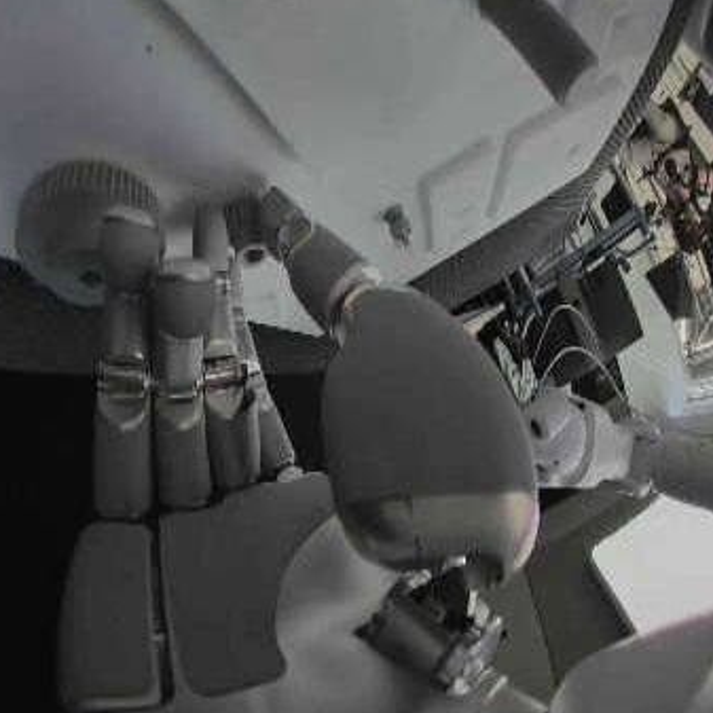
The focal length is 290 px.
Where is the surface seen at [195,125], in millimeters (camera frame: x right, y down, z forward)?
(-50, -59, 68)

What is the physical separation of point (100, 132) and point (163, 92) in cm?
2.3

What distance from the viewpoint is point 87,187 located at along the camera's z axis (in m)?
0.054

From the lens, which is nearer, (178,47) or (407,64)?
(178,47)

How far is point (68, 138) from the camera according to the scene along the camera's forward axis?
4.4 cm

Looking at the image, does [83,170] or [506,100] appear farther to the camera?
[506,100]

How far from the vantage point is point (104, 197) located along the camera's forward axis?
59mm

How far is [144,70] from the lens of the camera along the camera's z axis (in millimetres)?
45

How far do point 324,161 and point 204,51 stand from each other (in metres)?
0.054

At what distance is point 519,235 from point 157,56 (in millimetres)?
455

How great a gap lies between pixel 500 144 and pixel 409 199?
0.220 feet

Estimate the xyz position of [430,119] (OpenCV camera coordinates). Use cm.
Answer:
(3.8, -8.6, 11.2)

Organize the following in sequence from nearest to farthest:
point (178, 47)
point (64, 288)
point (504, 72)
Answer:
point (178, 47)
point (64, 288)
point (504, 72)

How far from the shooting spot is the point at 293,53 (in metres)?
0.054

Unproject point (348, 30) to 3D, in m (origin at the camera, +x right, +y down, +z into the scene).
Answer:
(0.001, -0.068, 0.055)

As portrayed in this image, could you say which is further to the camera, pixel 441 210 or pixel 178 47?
pixel 441 210

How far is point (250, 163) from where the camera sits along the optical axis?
9.4 cm

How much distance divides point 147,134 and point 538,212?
0.417 metres

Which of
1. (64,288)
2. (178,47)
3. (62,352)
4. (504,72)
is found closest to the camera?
(178,47)

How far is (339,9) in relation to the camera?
49mm

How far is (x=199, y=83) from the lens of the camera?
5.7cm

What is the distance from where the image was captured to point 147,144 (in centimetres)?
6.4
